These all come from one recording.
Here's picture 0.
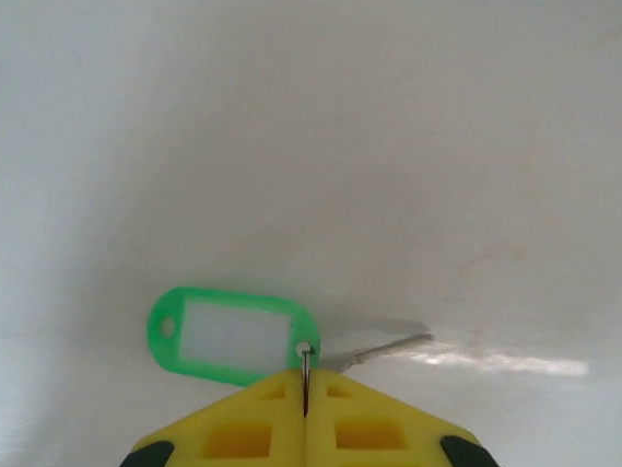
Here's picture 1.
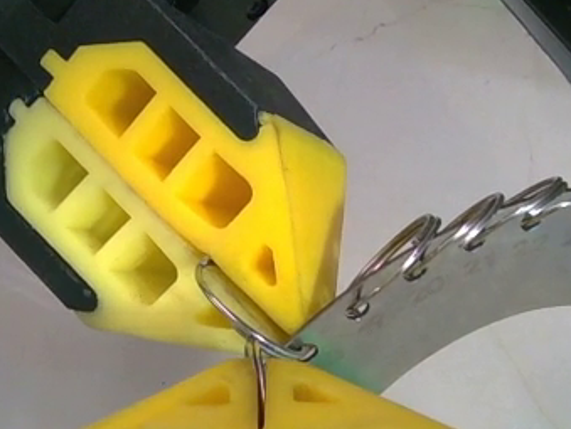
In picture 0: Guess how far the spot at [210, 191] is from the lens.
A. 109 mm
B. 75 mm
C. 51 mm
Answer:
A.
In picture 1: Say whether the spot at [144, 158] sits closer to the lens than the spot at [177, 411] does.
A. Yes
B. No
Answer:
B.
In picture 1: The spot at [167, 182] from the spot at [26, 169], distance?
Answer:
27 mm
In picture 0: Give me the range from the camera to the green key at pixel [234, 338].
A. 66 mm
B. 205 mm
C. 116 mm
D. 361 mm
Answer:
C.
